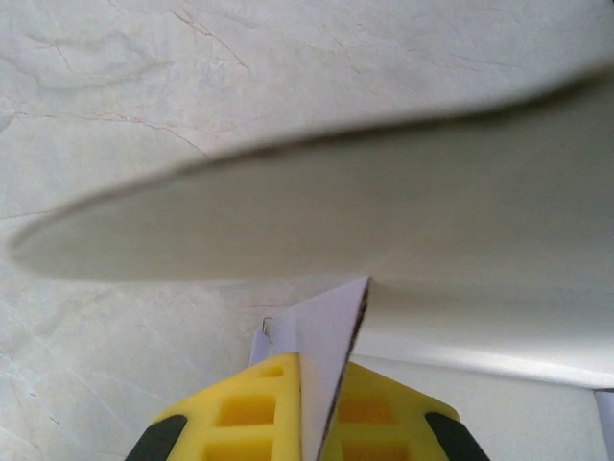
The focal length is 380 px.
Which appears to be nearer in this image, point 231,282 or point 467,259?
point 231,282

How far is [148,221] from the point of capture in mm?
187

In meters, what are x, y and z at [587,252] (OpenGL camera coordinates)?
(0.165, -0.012, -0.215)

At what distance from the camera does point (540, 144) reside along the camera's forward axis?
0.730 feet

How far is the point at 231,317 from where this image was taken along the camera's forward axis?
0.187 m

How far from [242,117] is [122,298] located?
0.361ft

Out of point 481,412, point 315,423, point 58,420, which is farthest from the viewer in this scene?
point 481,412

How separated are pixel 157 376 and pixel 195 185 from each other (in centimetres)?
9.5

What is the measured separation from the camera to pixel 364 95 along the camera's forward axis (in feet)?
0.699

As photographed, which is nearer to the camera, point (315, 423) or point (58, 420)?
point (315, 423)

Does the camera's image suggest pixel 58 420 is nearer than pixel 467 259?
Yes

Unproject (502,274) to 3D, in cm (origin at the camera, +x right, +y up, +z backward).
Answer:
(11.3, -2.4, -21.1)

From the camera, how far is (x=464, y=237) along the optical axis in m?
0.210

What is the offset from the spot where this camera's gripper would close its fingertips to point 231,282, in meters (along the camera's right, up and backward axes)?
(-0.036, 0.010, -0.096)

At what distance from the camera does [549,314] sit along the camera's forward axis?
0.211 meters

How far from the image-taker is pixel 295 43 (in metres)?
0.211

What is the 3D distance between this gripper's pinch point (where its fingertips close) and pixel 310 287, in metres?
0.102

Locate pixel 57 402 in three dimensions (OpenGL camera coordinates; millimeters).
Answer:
(-112, -79, -171)

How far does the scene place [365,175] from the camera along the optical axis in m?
0.205

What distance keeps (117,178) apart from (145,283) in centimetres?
5.5

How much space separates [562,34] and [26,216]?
1.073ft

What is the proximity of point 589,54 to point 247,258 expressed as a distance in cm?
25.1

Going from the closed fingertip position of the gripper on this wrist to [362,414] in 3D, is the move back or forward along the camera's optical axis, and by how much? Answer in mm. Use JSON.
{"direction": "back", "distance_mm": 21}

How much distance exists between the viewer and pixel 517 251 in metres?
0.213

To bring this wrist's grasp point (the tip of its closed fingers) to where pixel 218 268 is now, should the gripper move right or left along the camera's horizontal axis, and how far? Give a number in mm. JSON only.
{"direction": "left", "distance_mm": 43}

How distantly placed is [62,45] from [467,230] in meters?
0.237

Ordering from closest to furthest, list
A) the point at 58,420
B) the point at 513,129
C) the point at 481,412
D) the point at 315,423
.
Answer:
the point at 315,423, the point at 58,420, the point at 481,412, the point at 513,129
